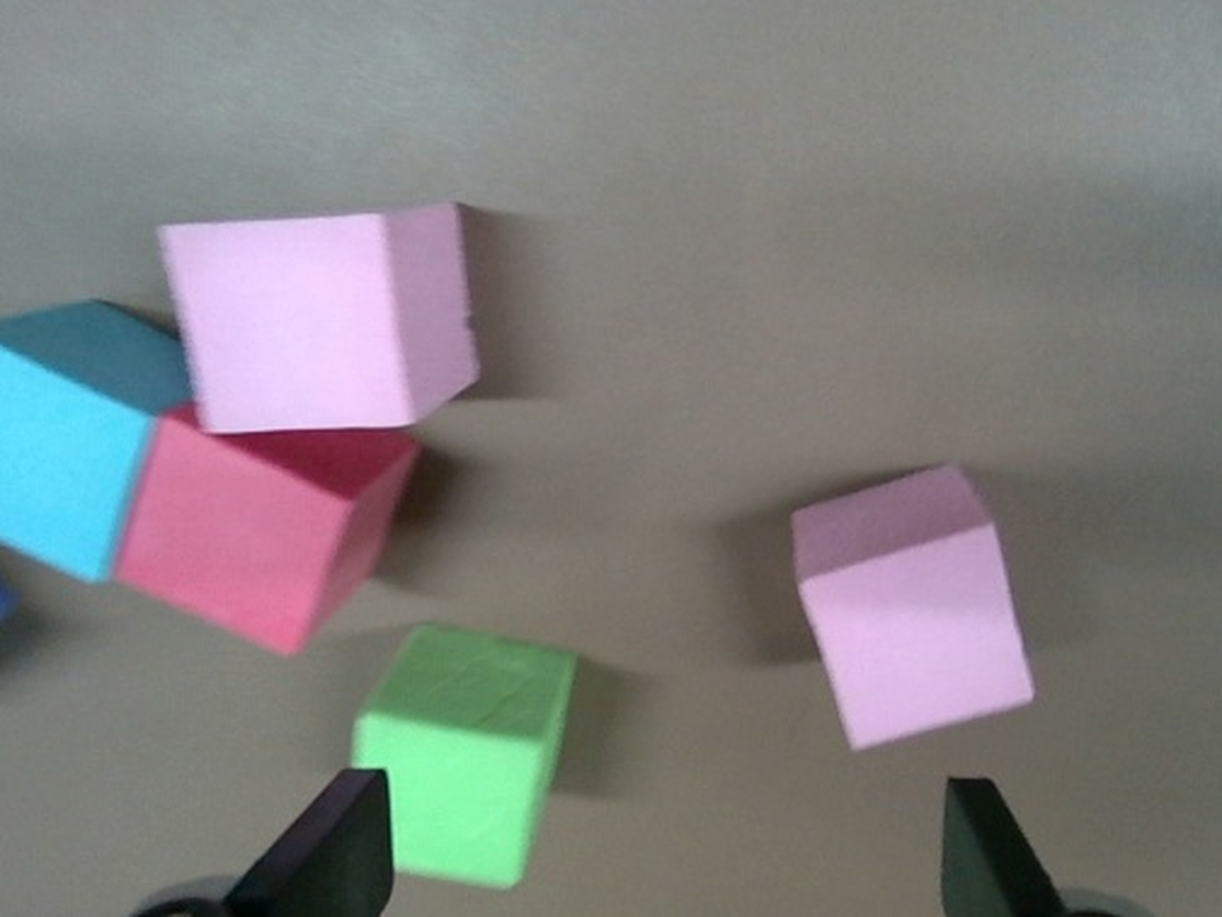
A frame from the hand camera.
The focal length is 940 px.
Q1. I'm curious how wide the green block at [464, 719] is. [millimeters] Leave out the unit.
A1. 65

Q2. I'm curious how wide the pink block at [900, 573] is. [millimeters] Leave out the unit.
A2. 58

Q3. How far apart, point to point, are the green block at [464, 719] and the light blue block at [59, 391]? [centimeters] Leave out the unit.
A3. 15.5

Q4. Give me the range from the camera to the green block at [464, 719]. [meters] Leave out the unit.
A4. 0.310

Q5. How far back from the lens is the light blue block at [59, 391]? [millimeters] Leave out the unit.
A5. 272

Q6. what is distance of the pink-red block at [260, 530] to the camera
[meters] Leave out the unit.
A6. 0.284

